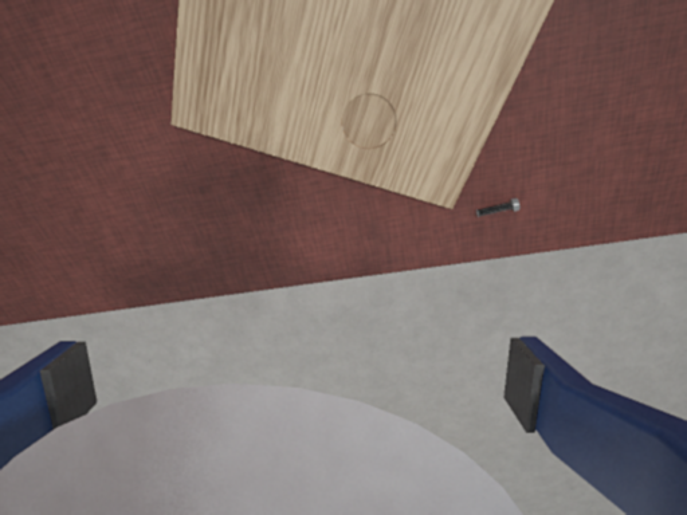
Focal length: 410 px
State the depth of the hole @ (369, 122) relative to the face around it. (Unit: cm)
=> 0.4 cm
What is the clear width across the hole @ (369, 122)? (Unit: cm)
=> 3.5 cm
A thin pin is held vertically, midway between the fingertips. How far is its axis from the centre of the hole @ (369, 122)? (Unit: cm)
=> 2.1 cm
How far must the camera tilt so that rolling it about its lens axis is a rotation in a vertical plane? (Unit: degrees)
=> 58 deg
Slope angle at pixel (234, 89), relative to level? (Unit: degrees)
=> 0 deg
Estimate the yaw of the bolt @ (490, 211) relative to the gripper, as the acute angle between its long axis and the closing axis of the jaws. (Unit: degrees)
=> 17 deg
